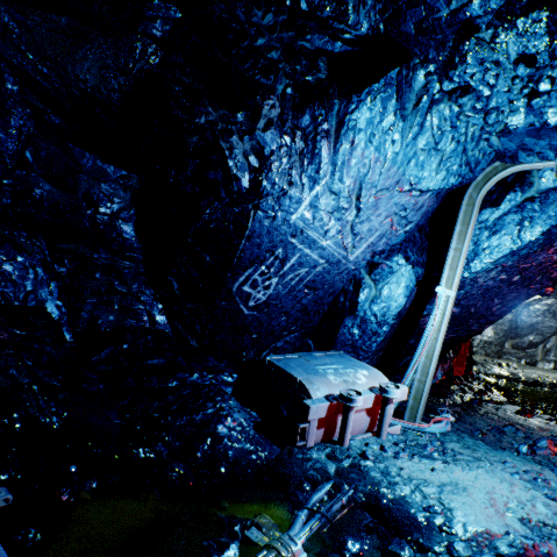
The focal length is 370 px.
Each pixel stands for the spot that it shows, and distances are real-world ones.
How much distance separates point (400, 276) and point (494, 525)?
3.18 meters

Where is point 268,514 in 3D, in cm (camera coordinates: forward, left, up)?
(275, 8, -182)

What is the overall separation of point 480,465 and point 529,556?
1616 mm

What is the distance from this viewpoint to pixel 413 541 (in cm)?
258

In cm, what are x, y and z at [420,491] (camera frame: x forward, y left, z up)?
(325, -131, -197)

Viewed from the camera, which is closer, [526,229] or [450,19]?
[450,19]

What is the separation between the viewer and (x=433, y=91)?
395 centimetres

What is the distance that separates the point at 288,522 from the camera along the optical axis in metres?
2.68

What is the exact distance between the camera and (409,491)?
3.25m

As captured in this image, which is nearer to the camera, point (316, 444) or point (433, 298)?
point (316, 444)

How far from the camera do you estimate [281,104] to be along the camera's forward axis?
376cm

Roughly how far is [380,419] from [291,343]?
6.30ft

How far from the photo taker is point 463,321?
6062mm

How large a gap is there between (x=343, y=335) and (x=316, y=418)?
1.84 m

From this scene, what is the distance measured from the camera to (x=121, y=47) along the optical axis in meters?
3.34

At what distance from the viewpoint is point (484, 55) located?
3.46m

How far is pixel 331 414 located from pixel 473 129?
3.60 meters

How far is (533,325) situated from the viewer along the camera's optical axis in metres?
17.7

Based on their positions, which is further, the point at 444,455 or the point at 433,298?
the point at 433,298

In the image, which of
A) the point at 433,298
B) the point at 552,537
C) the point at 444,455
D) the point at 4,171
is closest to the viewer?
the point at 552,537

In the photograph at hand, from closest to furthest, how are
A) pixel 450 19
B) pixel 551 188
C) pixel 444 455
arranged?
1. pixel 450 19
2. pixel 444 455
3. pixel 551 188

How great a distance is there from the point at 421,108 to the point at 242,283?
2.80m

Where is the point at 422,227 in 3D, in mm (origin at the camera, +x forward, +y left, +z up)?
(5515, -2158, 745)
